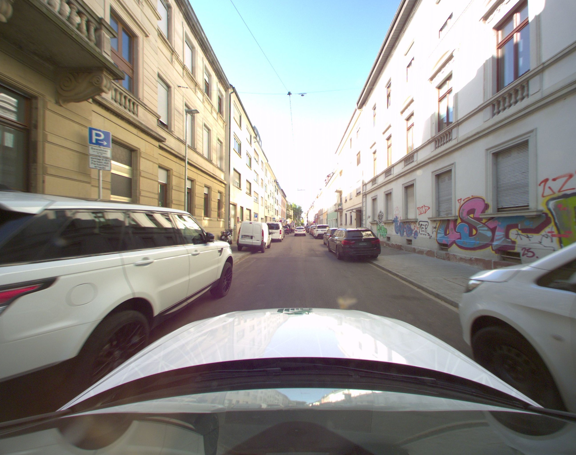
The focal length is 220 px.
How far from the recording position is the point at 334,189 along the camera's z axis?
38.0 meters

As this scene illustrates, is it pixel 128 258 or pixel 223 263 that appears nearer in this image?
pixel 128 258

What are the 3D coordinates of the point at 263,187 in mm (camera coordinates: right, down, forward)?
(-4647, -6361, 35671)

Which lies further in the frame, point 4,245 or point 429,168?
point 429,168

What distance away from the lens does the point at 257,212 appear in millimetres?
27256

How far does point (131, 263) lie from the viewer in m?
2.14

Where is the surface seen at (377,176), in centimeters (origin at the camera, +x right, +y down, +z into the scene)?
(650, -370, 1631)

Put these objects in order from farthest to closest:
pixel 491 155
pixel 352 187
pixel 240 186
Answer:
pixel 352 187, pixel 240 186, pixel 491 155

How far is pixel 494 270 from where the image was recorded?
2.07 meters

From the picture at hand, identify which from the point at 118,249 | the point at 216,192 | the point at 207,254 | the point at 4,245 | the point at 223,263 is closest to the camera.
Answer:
the point at 4,245

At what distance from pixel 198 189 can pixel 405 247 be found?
40.6 feet

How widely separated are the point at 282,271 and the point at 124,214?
5623 millimetres

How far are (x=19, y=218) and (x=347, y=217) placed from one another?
27042 mm

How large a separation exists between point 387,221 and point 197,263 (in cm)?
1345

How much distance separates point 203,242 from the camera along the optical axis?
3.91 metres

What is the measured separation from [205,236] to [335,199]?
34096mm

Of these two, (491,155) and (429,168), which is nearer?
(491,155)

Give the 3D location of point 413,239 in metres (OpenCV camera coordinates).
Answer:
(6.29, 0.68, 11.16)

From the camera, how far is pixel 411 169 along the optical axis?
1122 cm

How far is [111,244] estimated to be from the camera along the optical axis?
2.07 m

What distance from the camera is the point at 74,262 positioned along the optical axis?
165 cm

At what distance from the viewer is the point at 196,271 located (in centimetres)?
339

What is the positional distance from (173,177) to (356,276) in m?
9.36
